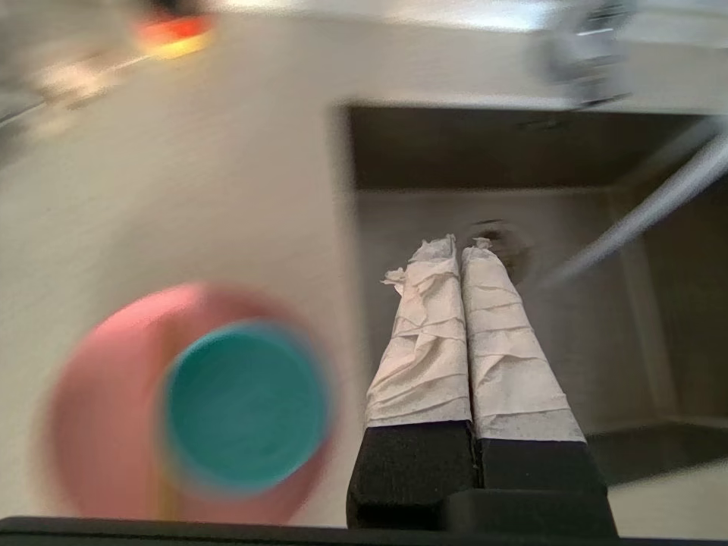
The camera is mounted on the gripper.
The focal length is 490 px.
Quick one: depth of the plate at pixel 95,447? Give it in cm.
37.5
Can you tell me which is farther away, the point at 454,124 or the point at 175,384?
point at 454,124
Depth of the point at 122,327 from the viewer? Give it in cm.
38.3
I'm checking: the point at 405,118 further than 100 centimetres from the camera?
no
Let me know the depth of the point at 545,200. Give it in cm.
74.8
In three-dimensional space, how far apart are the point at 454,124 and the plate at pixel 95,447? Give it in cm.
45.8
